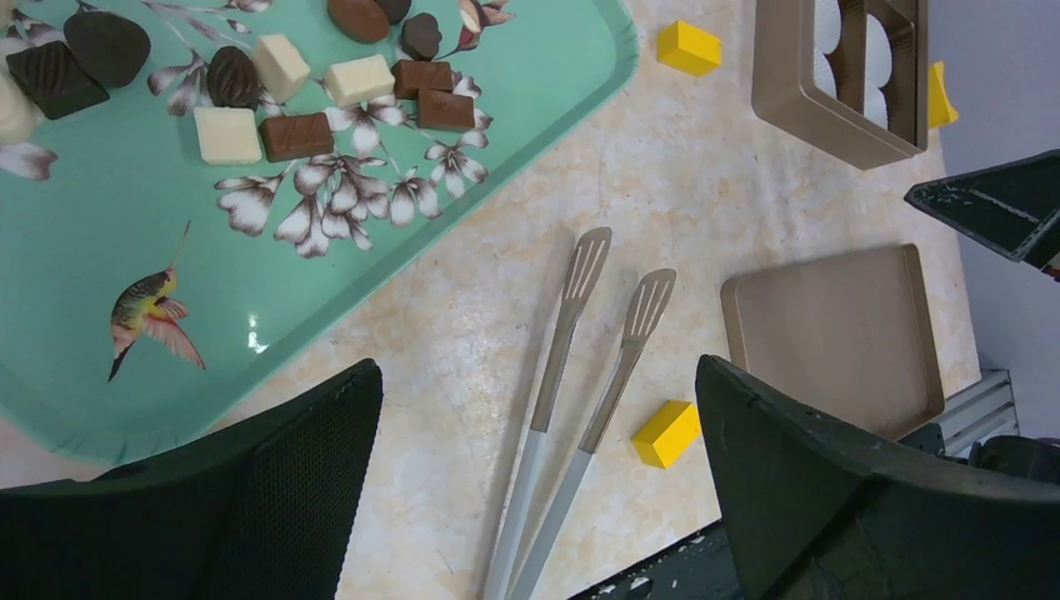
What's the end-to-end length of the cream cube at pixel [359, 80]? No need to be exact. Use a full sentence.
The longest visible dimension of the cream cube at pixel [359, 80] is 4 cm.
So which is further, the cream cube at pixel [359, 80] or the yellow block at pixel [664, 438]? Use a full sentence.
Of the cream cube at pixel [359, 80] and the yellow block at pixel [664, 438], the camera is farther from the yellow block.
